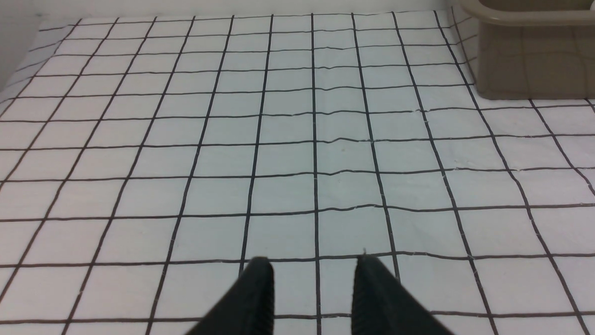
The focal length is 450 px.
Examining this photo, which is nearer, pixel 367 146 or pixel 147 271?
pixel 147 271

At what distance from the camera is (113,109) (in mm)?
428

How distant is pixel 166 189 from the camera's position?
1.126 feet

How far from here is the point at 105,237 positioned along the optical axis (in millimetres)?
312

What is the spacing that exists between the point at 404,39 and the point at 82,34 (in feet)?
1.25

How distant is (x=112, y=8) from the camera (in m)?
0.58

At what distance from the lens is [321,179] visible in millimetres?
341

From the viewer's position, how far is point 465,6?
1.141 ft

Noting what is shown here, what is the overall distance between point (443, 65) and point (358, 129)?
138 mm

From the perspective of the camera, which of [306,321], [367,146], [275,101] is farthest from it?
[275,101]

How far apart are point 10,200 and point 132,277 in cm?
13.4

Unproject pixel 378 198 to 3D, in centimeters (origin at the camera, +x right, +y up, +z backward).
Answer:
(5.8, -2.3, -32.3)

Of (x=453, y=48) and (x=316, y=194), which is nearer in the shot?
(x=316, y=194)

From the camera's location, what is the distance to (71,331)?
0.26 meters

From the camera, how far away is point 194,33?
0.54m

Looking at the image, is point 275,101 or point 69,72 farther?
point 69,72

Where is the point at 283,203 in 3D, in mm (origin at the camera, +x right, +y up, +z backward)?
(-10, -26, -324)

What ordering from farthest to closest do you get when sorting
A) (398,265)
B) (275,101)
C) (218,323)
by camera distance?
(275,101)
(398,265)
(218,323)

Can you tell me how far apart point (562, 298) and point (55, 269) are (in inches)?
12.24

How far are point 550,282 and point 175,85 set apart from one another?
0.36m

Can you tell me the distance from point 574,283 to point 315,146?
0.662 ft

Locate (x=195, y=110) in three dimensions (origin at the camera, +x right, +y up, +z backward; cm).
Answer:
(-9.4, 5.3, -42.0)

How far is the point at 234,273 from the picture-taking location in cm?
28.3
